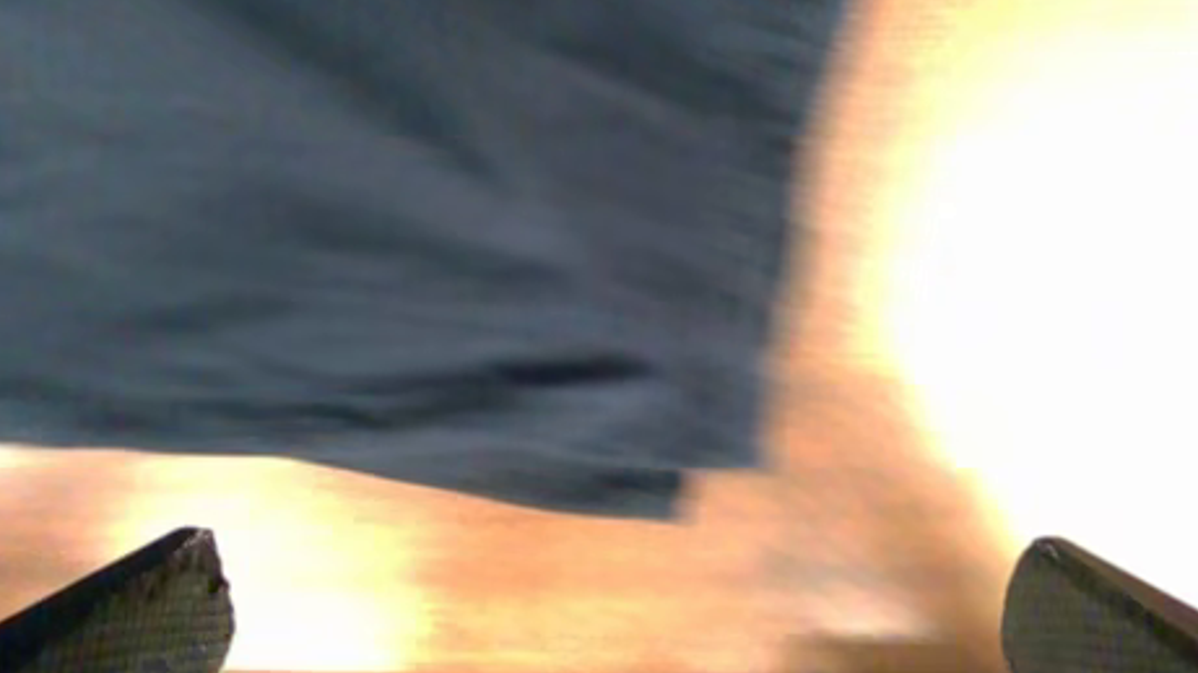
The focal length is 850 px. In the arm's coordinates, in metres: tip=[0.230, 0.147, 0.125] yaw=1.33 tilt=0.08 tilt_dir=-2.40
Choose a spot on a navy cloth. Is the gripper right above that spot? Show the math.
Navy cloth: at (302, 89)
Where the gripper would land: (654, 206)
Offset right in the image: about -0.090 m
Offset up in the image: about 0.029 m
Image right, in the arm's axes = (cos(yaw), sin(yaw)) = (cos(1.33), sin(1.33)) = (0.238, 0.971)
Image up, in the arm's axes = (-sin(yaw), cos(yaw)) = (-0.971, 0.238)
Move = offset right * image right + offset up * image up = -0.090 * (0.238, 0.971) + 0.029 * (-0.971, 0.238) = (-0.050, -0.080) m
Goal = tip + move = (0.230, 0.147) + (-0.050, -0.080) = (0.180, 0.067) m
Distance to move = sqrt((-0.050)^2 + (-0.080)^2) = 0.094 m
Lined up (within 0.02 m)? 0.094 >= 0.02, so no
